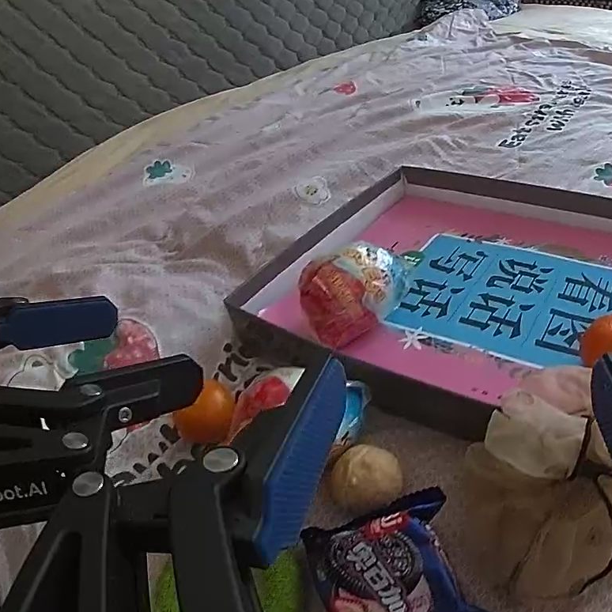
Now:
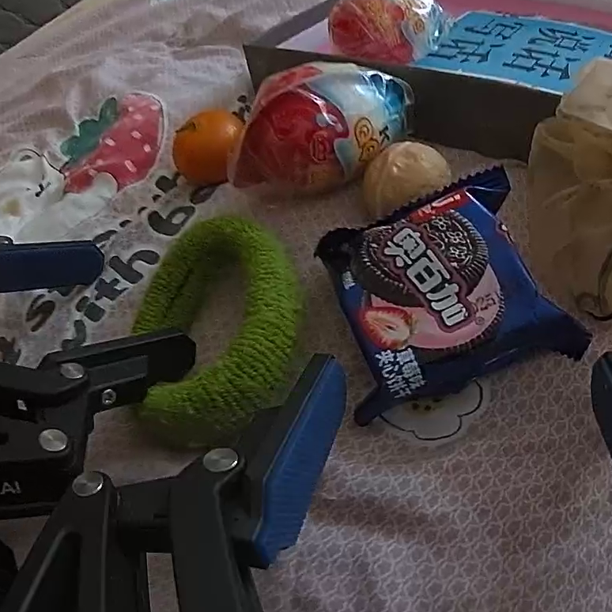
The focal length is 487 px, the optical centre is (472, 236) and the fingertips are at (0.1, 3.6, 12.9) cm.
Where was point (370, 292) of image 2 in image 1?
[337, 585]
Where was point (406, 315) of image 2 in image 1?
[364, 605]
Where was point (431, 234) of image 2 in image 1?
[380, 549]
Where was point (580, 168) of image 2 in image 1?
[503, 488]
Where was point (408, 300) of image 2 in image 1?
[365, 594]
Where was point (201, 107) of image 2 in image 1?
[191, 351]
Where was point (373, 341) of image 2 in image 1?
out of view
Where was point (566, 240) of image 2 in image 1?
[488, 545]
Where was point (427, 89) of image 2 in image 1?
[383, 385]
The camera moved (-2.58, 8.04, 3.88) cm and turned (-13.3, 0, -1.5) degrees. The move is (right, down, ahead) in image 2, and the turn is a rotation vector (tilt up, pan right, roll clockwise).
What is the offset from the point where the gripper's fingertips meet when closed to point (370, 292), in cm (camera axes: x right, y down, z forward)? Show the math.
In image 1: (337, 585)
Lens distortion: too large to triangulate
Depth by eye ~ 13.5 cm
Right of the camera = (x - centre x) * depth / focal length = (370 - 472) * 13.5 / 487 = -2.8 cm
Down from the camera = (y - centre y) * depth / focal length = (292 - 236) * 13.5 / 487 = 1.6 cm
Offset = (right, down, depth) - fingertips = (-2.8, 1.6, 13.5) - (0.1, 3.6, 12.9) = (-2.9, -2.0, 0.6) cm
Would closing now pinch that exact spot? no
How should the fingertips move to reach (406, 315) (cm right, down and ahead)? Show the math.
In image 1: (364, 605)
Lens distortion: too large to triangulate
Depth by eye ~ 13.1 cm
Right of the camera = (x - centre x) * depth / focal length = (406 - 472) * 13.1 / 487 = -1.8 cm
Down from the camera = (y - centre y) * depth / focal length = (315 - 236) * 13.1 / 487 = 2.1 cm
Offset = (right, down, depth) - fingertips = (-1.8, 2.1, 13.1) - (0.1, 3.6, 12.9) = (-1.9, -1.5, 0.2) cm
Would closing now pinch that exact spot? maybe
